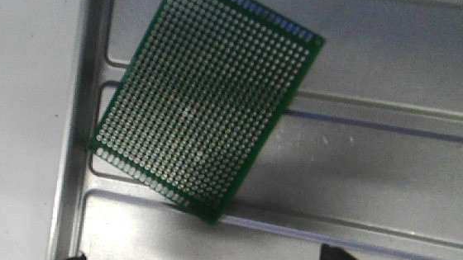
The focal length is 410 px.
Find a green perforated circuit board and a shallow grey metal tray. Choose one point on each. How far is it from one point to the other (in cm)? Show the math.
Green perforated circuit board: at (217, 68), depth ≈ 15.5 cm
Shallow grey metal tray: at (357, 172), depth ≈ 15.1 cm
Offset in the image plane ≈ 6.5 cm
Depth offset = 15.5 - 15.1 = 0.4 cm
Total distance = √(offset in the image plane² + depth offset²) = √(6.5² + 0.4²) = 6.5 cm
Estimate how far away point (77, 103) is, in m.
0.16
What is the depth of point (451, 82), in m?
0.14
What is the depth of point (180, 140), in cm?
16.0
